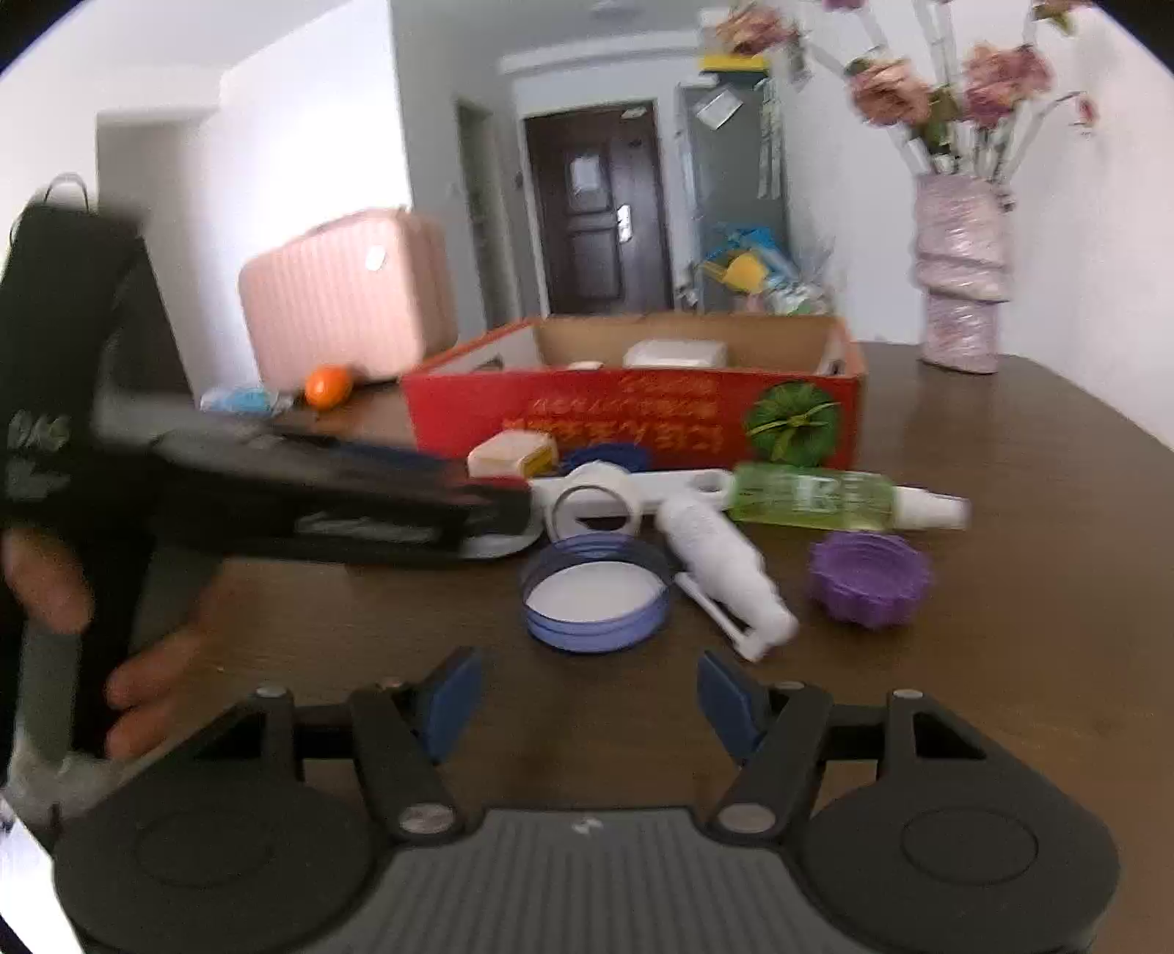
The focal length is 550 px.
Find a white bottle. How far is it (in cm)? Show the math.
Position in the image: (723, 561)
Edges: (694, 599), (753, 547)
Apparent size = √((753 − 694)² + (599 − 547)²) = 79 px
Physical size ≈ 3.3 cm
Distance = focal length × physical size / apparent size = 550 × 3.3 / 79 = 23.0 cm
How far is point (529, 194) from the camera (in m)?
4.173
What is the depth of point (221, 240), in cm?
255.2
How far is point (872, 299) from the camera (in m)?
1.413
